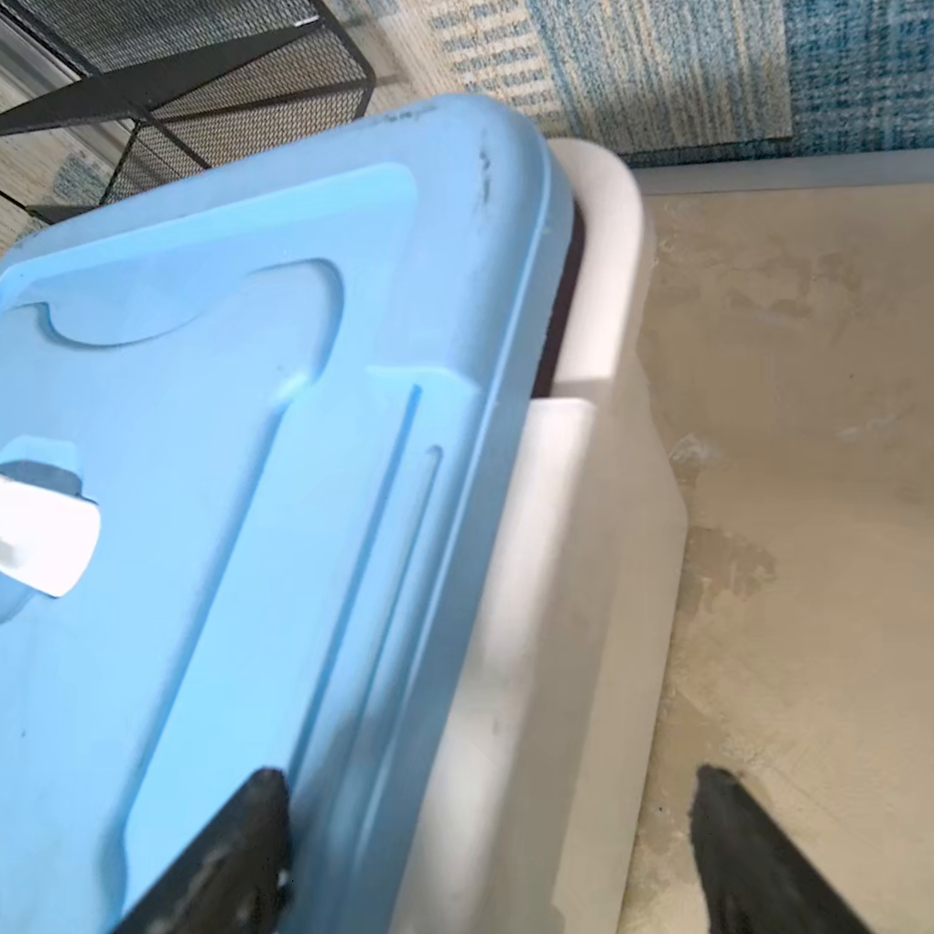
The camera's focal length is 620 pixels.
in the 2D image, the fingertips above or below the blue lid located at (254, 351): below
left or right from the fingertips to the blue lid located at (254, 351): left
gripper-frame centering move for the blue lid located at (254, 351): 5.9 cm to the left and 3.9 cm up
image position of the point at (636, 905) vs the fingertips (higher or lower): lower
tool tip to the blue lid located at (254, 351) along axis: 9.3 cm
